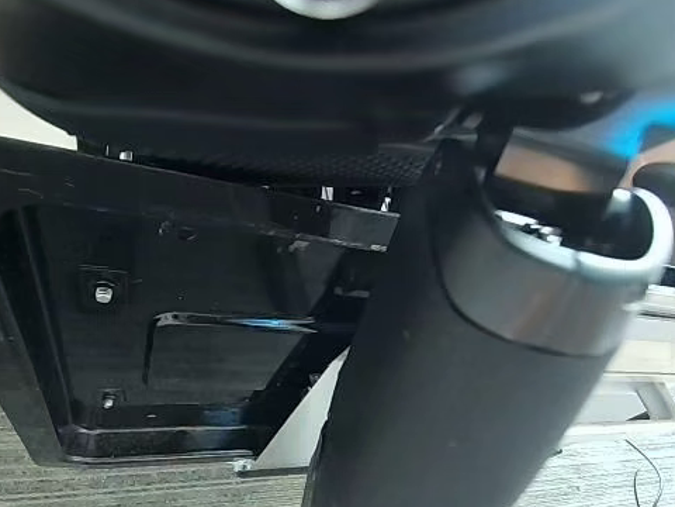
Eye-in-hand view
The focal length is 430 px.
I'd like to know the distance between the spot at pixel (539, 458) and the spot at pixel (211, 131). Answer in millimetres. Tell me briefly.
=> Around 70 millimeters.
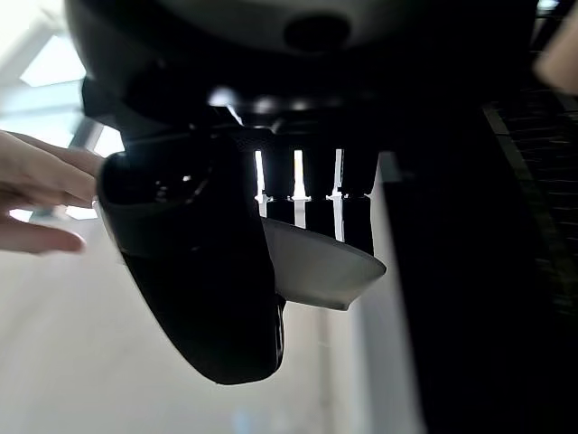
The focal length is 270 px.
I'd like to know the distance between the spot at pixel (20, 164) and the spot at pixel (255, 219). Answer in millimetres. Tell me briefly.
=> Around 201 millimeters.
